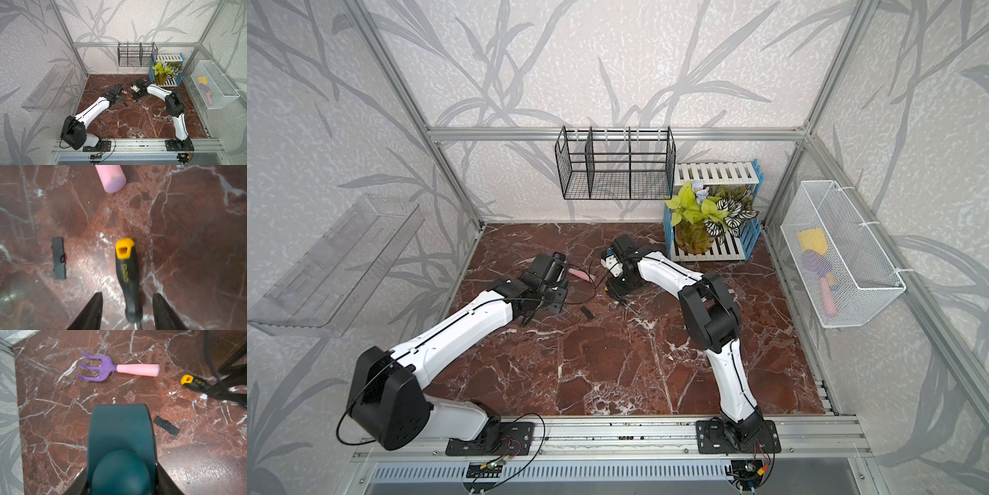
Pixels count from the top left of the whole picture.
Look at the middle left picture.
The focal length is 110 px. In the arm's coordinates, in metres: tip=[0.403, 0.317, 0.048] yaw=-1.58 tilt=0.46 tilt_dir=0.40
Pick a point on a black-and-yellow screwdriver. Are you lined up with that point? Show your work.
Black-and-yellow screwdriver: pixel (127, 269)
Spot straight below the gripper: (130, 288)
Gap right in the picture ≈ -0.003 m
Gap up in the picture ≈ 0.020 m
Picture right, in the arm's axes = (cos(yaw), sin(yaw)) = (cos(-1.58), sin(-1.58)) = (-0.009, -1.000)
Picture up, in the arm's axes = (-sin(yaw), cos(yaw)) = (1.000, -0.009)
Move = gap right × picture right + gap up × picture up = -0.003 × (-0.009, -1.000) + 0.020 × (1.000, -0.009) = (0.020, 0.003) m
New position = tip + move = (0.403, 0.317) + (0.020, 0.003) = (0.423, 0.320) m
Distance to move = √(0.020² + 0.003²) = 0.02022 m
Lined up (within 0.02 m)? 0.02022 ≥ 0.02, so no
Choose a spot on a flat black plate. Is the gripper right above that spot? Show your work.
Flat black plate: pixel (58, 258)
Spot straight below the gripper: (130, 288)
Gap right in the picture ≈ -0.107 m
Gap up in the picture ≈ 0.019 m
Picture right, in the arm's axes = (cos(yaw), sin(yaw)) = (cos(-1.58), sin(-1.58)) = (-0.009, -1.000)
Picture up, in the arm's axes = (-sin(yaw), cos(yaw)) = (1.000, -0.009)
Move = gap right × picture right + gap up × picture up = -0.107 × (-0.009, -1.000) + 0.019 × (1.000, -0.009) = (0.020, 0.107) m
New position = tip + move = (0.403, 0.317) + (0.020, 0.107) = (0.423, 0.424) m
Distance to move = √(0.020² + 0.107²) = 0.109 m
Lined up (within 0.02 m)? 0.109 ≥ 0.02, so no
